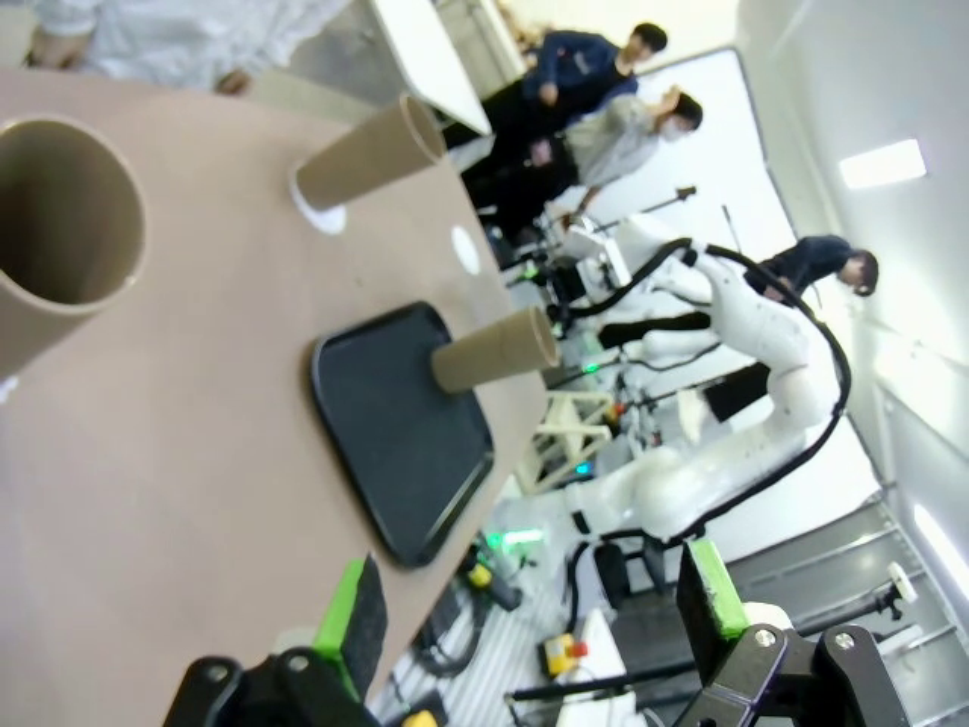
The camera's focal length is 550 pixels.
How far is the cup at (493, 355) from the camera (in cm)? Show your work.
Actual size ≈ 6.9 cm
Edges: (485, 328), (501, 378)
Apparent size = √((501 - 485)² + (378 - 328)²) = 52 px
Distance from the camera = focal length × actual size / apparent size = 550 × 6.9 / 52 = 73.0 cm
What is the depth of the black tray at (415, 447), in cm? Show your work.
Actual size ≈ 26.1 cm
Edges: (364, 325), (451, 529)
Apparent size = √((451 - 364)² + (529 - 325)²) = 222 px
Distance from the camera = focal length × actual size / apparent size = 550 × 26.1 / 222 = 64.7 cm
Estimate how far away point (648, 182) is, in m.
3.019
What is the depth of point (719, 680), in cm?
7.4
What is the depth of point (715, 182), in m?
2.899
